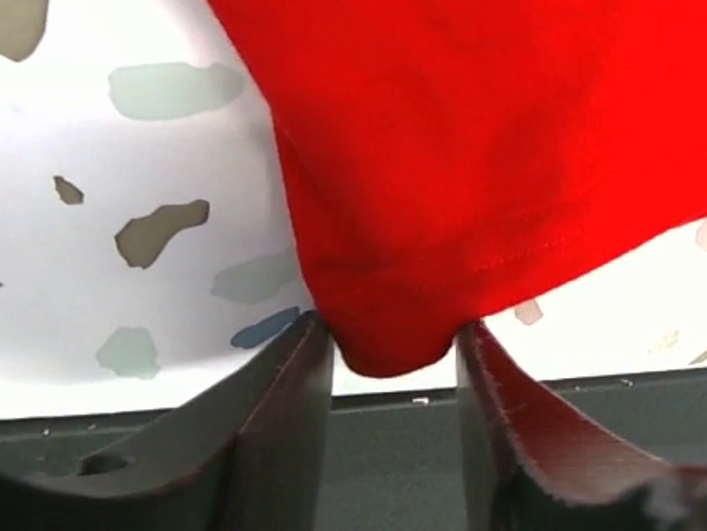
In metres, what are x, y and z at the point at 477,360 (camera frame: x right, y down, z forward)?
(0.021, 0.016, 0.113)

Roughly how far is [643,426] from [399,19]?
161 millimetres

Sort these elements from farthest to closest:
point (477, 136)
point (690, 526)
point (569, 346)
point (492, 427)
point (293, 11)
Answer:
point (569, 346) → point (477, 136) → point (293, 11) → point (492, 427) → point (690, 526)

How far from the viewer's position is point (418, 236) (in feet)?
0.448

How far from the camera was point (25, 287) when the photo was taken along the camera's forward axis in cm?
13.2

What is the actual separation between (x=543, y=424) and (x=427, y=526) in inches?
5.30

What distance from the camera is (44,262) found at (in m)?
0.130

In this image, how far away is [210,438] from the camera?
8.6 cm

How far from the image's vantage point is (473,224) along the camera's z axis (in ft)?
0.461

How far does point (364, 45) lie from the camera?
0.114 metres

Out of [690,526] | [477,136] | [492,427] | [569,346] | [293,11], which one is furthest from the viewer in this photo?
[569,346]

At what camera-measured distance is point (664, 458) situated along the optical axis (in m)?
0.227

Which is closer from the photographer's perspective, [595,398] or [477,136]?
[477,136]

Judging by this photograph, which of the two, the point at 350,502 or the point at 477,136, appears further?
the point at 350,502

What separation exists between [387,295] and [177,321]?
44mm

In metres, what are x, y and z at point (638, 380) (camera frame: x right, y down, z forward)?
(0.087, 0.035, 0.201)

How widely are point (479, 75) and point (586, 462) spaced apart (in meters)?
0.076

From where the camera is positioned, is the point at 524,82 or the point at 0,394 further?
the point at 0,394

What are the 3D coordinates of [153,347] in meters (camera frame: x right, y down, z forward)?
(-0.041, 0.017, 0.148)

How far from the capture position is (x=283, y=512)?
0.304ft

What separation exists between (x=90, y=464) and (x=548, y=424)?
5.4 centimetres

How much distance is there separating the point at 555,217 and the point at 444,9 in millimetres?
55

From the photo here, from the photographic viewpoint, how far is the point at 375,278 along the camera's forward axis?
0.141 metres
